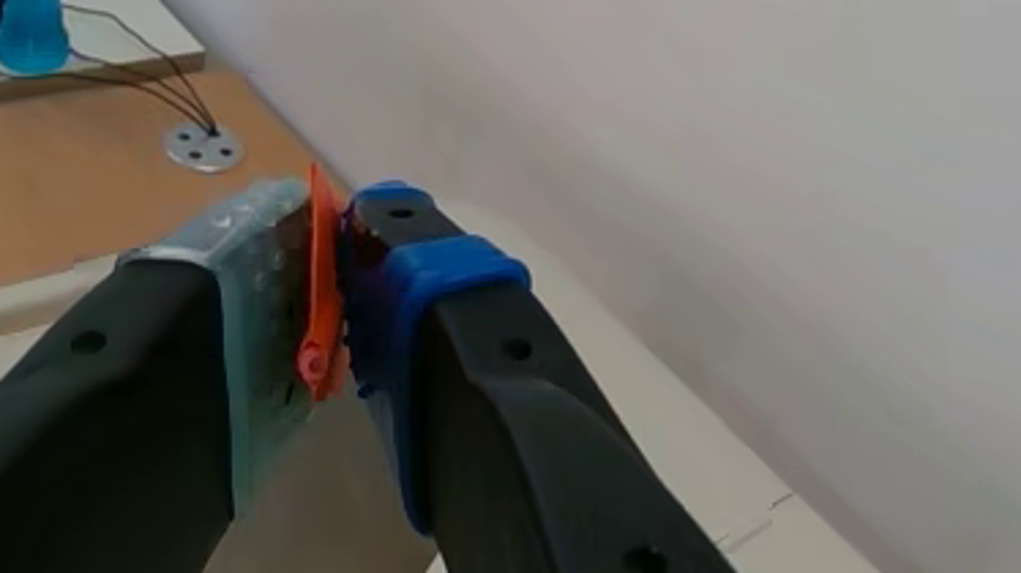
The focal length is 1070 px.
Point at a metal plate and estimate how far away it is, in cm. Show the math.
Position in the image: (208, 151)
Edges: (164, 145), (243, 153)
Size in pixels = sqrt((243 - 164)^2 + (153 - 145)^2) = 79 px
True size ≈ 7.4 cm
Depth = focal length * true size / size in pixels = 1070 * 7.4 / 79 = 100.2 cm
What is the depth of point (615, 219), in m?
0.780
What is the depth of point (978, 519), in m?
0.617
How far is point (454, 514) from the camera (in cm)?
9.4
